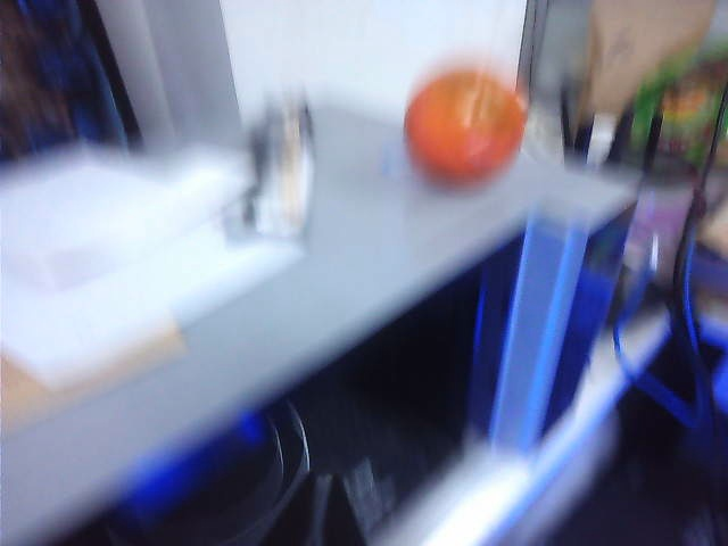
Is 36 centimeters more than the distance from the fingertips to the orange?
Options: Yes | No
Yes
